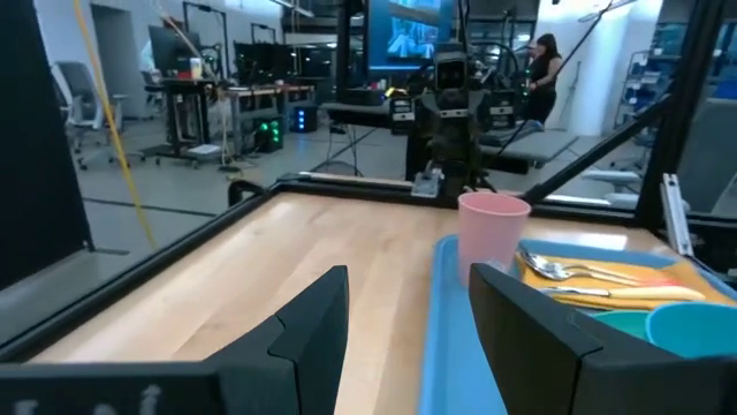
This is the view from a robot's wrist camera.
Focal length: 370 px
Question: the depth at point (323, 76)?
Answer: That's 5.36 m.

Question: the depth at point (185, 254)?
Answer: That's 0.52 m.

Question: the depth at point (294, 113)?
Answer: That's 5.63 m.

